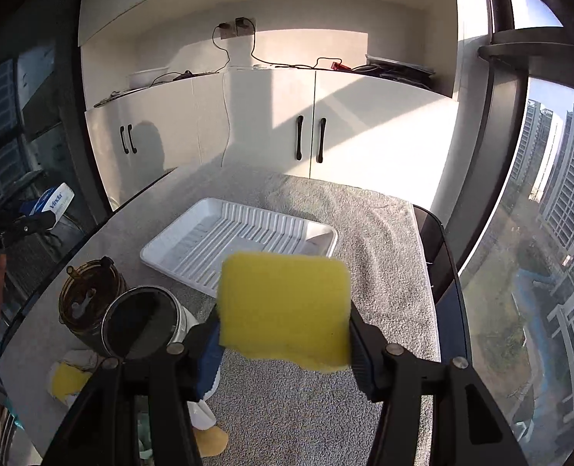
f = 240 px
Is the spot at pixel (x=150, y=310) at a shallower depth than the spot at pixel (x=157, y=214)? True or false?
True
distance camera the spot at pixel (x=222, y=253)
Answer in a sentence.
That's 37 cm.
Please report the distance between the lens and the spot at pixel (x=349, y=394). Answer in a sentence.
It's about 20 cm away.
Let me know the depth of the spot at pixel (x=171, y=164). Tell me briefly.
Roughly 80 cm from the viewpoint.
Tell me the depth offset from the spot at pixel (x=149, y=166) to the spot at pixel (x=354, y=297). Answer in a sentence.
Depth difference is -53 cm.
